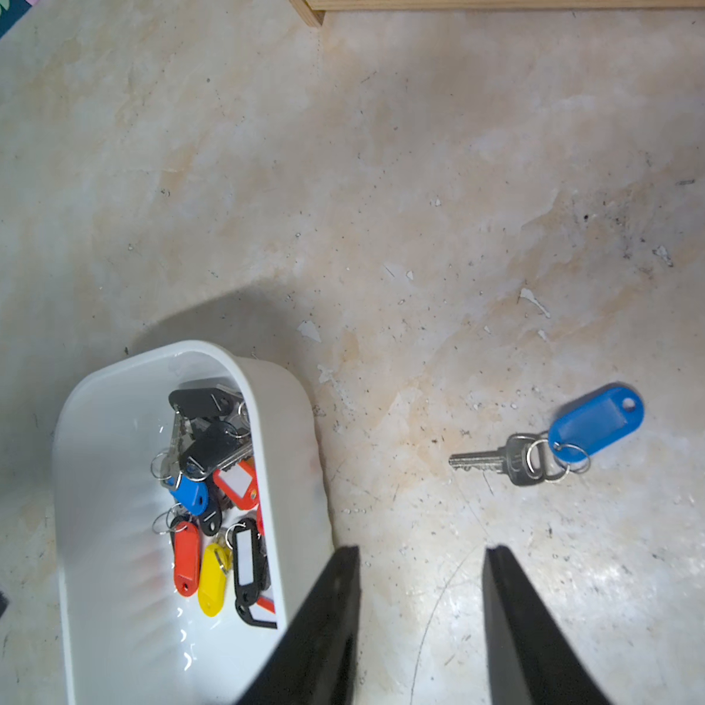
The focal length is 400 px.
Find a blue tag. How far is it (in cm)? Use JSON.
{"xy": [610, 415], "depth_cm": 19.4}
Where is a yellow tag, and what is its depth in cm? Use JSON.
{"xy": [218, 556], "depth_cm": 26.1}
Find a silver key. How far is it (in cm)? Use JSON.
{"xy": [504, 461], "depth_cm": 21.2}
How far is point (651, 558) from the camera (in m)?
0.188
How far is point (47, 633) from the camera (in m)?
0.344
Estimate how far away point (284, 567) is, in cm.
18.8
